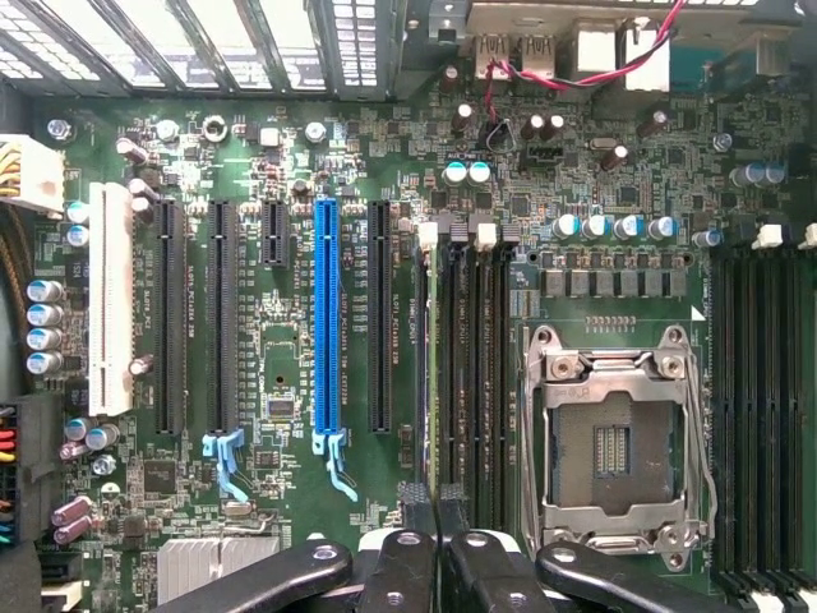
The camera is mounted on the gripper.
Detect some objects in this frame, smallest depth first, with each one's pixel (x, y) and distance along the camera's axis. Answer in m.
- cylindrical capacitor: [64, 535]; 0.185 m
- white expansion slot: [110, 312]; 0.186 m
- cylindrical capacitor: [40, 363]; 0.188 m
- cylindrical capacitor: [37, 339]; 0.188 m
- cylindrical capacitor: [124, 146]; 0.188 m
- cylindrical capacitor: [40, 290]; 0.188 m
- cylindrical capacitor: [101, 437]; 0.189 m
- cylindrical capacitor: [78, 507]; 0.191 m
- black expansion slot: [169, 299]; 0.192 m
- black expansion slot: [222, 216]; 0.192 m
- cylindrical capacitor: [462, 115]; 0.193 m
- cylindrical capacitor: [532, 127]; 0.197 m
- black expansion slot: [379, 230]; 0.197 m
- cylindrical capacitor: [455, 174]; 0.198 m
- cylindrical capacitor: [658, 120]; 0.198 m
- cylindrical capacitor: [617, 156]; 0.198 m
- cylindrical capacitor: [567, 225]; 0.202 m
- cylindrical capacitor: [595, 226]; 0.202 m
- cylindrical capacitor: [627, 227]; 0.203 m
- cylindrical capacitor: [663, 227]; 0.203 m

